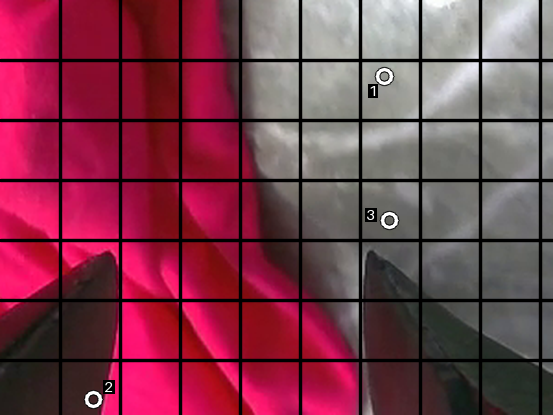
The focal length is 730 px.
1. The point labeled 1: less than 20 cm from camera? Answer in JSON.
{"value": true}
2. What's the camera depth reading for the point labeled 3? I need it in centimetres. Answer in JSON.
{"value_cm": 14.7}
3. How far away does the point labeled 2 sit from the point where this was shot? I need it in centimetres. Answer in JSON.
{"value_cm": 12.9}
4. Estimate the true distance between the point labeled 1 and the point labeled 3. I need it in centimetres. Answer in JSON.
{"value_cm": 3.1}
